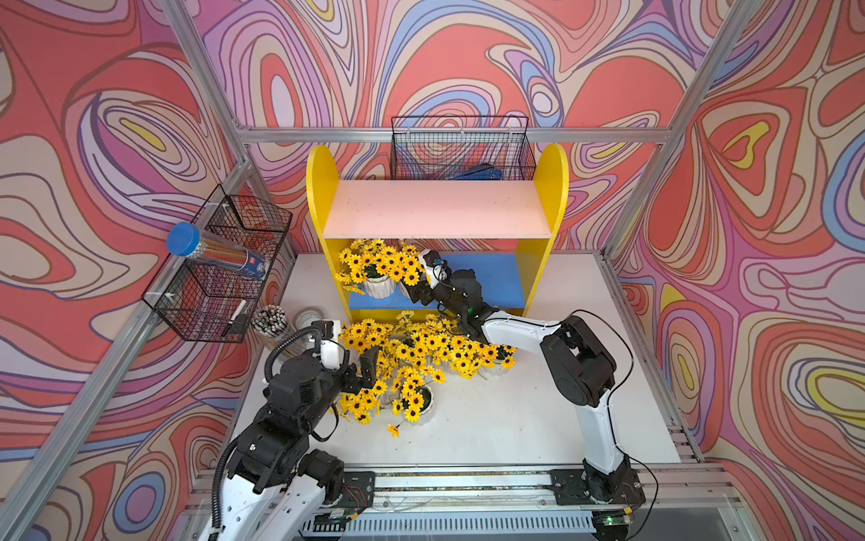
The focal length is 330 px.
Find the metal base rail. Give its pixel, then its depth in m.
(412, 502), 0.738 m
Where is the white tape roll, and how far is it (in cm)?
(304, 317), 102.0 cm
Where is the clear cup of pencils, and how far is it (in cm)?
(271, 323), 81.6 cm
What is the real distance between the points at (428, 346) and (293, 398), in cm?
39.3
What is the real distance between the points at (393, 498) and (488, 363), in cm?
37.4
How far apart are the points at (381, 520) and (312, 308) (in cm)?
60.4
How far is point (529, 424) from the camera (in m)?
0.839
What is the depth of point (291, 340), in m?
0.447
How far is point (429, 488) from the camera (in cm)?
76.1
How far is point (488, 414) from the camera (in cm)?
86.5
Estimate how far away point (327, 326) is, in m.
0.566
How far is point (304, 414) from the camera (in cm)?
50.8
